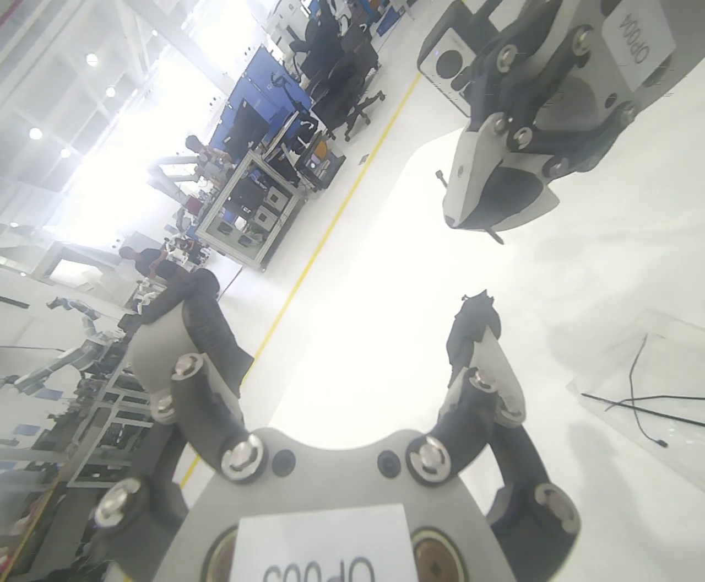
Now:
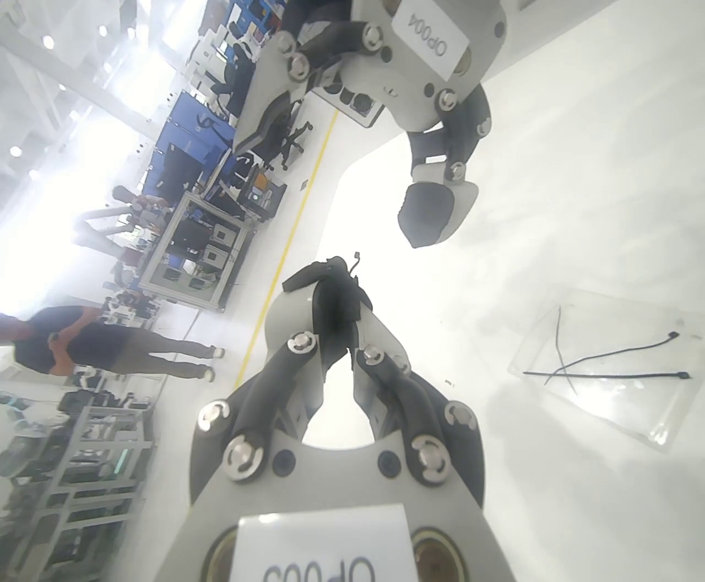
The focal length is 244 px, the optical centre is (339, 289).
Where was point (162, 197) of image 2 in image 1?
[227, 152]
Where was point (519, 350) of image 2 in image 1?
[583, 371]
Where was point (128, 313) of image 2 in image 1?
[182, 257]
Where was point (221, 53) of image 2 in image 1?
[305, 6]
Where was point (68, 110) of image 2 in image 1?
[156, 56]
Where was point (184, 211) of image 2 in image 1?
[245, 169]
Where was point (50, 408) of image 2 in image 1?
[113, 323]
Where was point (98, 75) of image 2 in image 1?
[187, 22]
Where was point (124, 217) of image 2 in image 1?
[192, 167]
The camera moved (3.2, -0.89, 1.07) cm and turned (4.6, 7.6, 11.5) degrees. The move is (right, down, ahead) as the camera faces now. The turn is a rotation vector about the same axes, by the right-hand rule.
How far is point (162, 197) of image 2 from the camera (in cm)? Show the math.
Same point in image 1: (227, 152)
Lens distortion: small
Without the rotation = (227, 152) rotated by (-4.6, -7.6, -11.5) degrees = (166, 196)
Parallax in x = 166 - 162 = 4 px, too small to triangulate
Depth by eye: about 295.1 cm
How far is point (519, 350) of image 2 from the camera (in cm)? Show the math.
Same point in image 1: (583, 371)
Lens distortion: small
Without the rotation = (583, 371) rotated by (-4.6, -7.6, -11.5) degrees = (541, 339)
Parallax in x = 541 - 519 = 22 px
Pixels from centre = 541 - 339 = 202 px
Depth = (focal length * move right - pixels from centre * move ahead) / parallax = (244 * 3.2 - 202 * 1.07) / 22 = (780.8 - 216.14) / 22 = 564.66 / 22 = 25.7 cm
